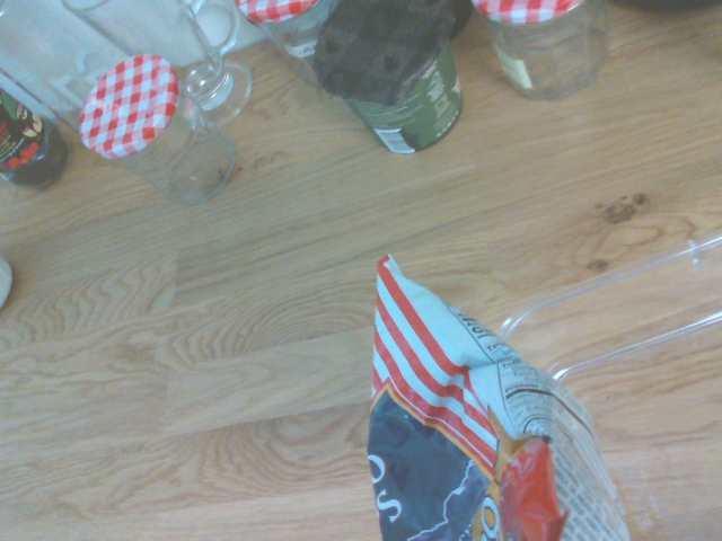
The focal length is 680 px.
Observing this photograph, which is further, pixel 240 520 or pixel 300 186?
pixel 300 186

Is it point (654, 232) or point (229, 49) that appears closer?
point (654, 232)

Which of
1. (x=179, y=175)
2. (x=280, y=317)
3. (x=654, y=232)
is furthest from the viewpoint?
(x=179, y=175)

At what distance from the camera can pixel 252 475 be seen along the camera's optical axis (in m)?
0.448

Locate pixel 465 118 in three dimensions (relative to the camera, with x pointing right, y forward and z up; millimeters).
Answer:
(74, 491, 105)

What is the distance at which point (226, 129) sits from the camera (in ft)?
1.916

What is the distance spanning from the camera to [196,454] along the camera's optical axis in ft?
1.542

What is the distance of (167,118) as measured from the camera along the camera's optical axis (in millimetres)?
480

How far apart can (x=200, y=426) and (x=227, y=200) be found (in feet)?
0.593

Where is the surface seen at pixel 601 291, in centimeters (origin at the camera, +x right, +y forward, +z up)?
(14.1, 40.6, -1.6)

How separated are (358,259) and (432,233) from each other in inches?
2.20

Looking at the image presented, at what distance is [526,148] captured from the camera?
18.22 inches

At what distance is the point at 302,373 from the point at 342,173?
155mm

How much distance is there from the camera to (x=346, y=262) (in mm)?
483

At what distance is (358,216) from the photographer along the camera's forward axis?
19.47 inches

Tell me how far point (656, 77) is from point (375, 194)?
7.87 inches

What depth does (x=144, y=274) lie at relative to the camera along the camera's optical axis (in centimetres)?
55.5

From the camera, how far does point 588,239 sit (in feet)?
1.381

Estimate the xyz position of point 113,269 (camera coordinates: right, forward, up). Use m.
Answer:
(-0.207, 0.571, -0.004)

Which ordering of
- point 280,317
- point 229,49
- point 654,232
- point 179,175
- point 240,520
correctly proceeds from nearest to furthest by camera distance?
point 654,232
point 240,520
point 280,317
point 179,175
point 229,49

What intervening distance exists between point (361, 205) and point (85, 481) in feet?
0.925

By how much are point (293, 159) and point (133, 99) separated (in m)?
0.124
